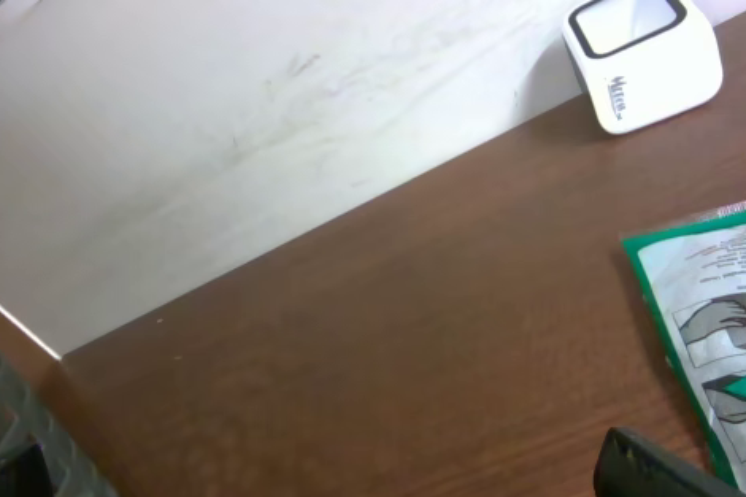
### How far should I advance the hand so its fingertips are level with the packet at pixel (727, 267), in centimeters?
17.1 centimeters

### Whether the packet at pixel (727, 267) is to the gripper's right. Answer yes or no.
yes

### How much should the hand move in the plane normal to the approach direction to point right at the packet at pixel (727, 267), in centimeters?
right 21.5 centimeters, then down 3.5 centimeters

